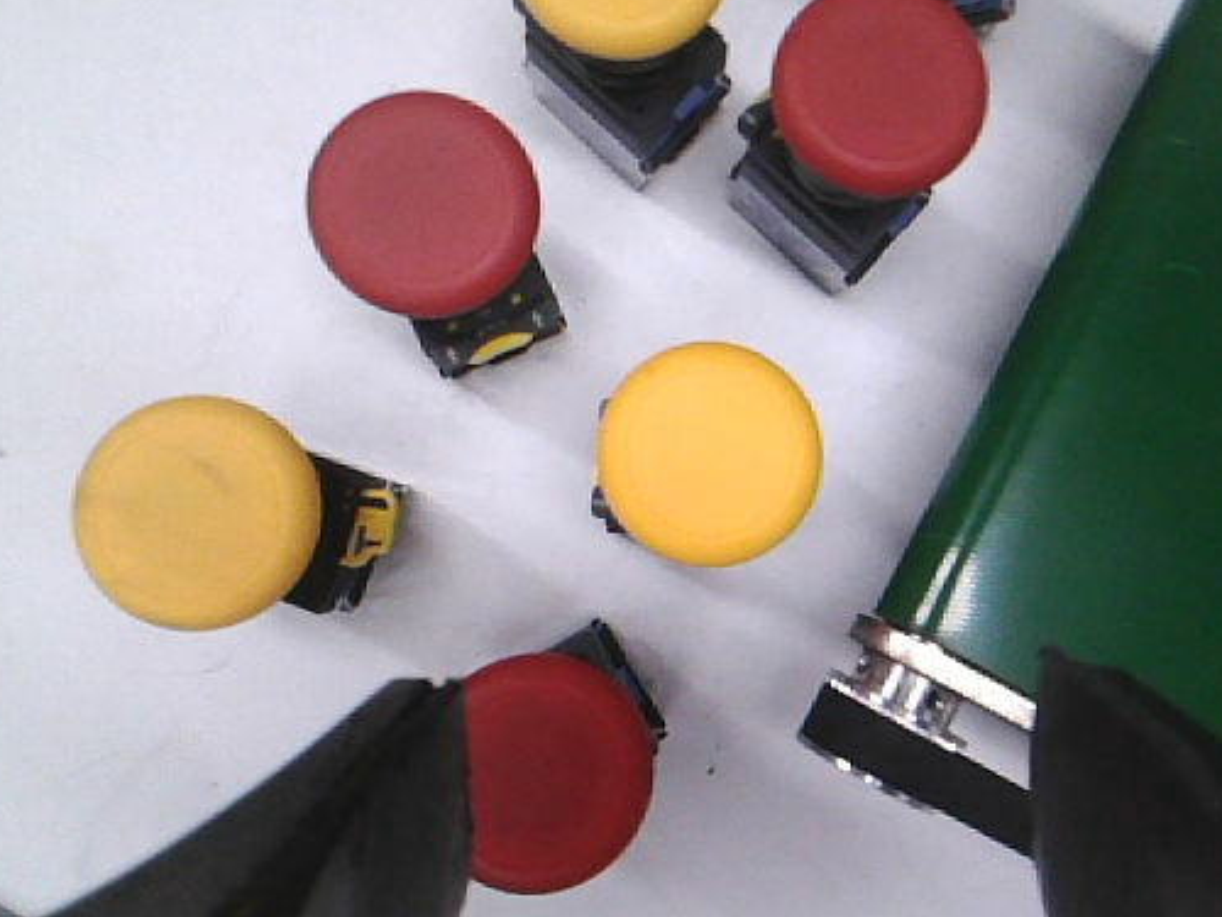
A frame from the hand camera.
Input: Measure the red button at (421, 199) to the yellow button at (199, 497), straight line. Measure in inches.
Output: Roughly 2.4 in in a straight line.
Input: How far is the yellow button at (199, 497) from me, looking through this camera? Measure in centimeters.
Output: It's about 19.8 cm away.
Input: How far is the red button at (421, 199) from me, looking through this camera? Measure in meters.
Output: 0.204 m, roughly.
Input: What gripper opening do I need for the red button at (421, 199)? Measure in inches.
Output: Approximately 1.5 in.
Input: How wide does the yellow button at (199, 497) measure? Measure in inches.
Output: Best guess: 1.5 in.
